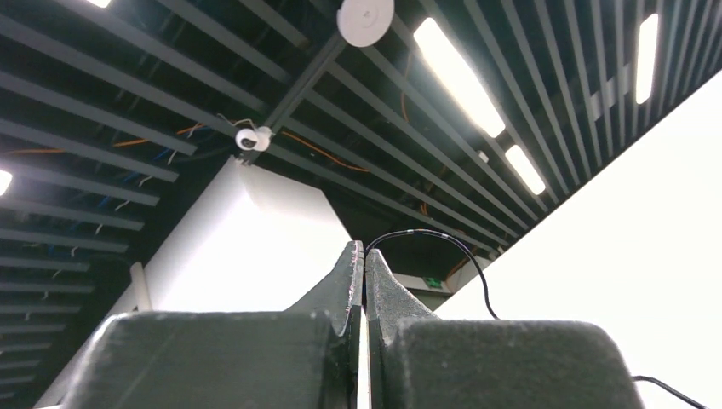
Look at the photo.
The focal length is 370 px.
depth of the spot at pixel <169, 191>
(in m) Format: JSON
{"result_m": 1.63}
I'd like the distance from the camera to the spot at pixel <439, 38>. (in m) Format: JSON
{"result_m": 1.74}
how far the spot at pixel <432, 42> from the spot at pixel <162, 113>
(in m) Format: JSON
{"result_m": 1.22}
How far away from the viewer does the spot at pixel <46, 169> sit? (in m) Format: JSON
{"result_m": 1.28}
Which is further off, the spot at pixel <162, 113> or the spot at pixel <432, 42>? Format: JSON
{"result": "spot at pixel <432, 42>"}
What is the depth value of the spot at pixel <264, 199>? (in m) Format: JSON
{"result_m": 1.52}
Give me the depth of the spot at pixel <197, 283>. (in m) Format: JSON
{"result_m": 1.49}
